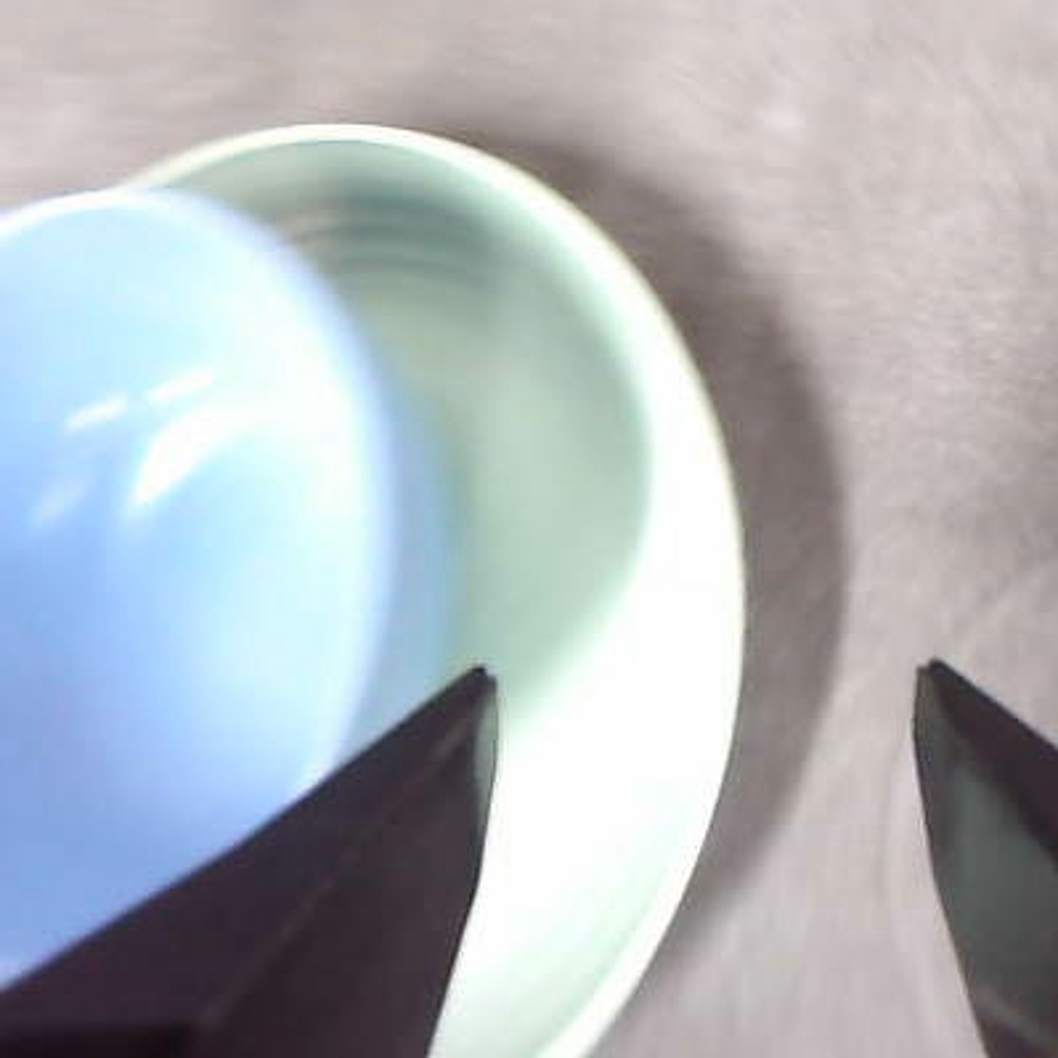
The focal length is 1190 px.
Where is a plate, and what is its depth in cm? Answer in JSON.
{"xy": [600, 555], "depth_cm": 23.1}
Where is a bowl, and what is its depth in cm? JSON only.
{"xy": [83, 555], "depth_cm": 25.5}
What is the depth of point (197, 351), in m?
0.24
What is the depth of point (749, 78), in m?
0.24
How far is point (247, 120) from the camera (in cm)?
28.8
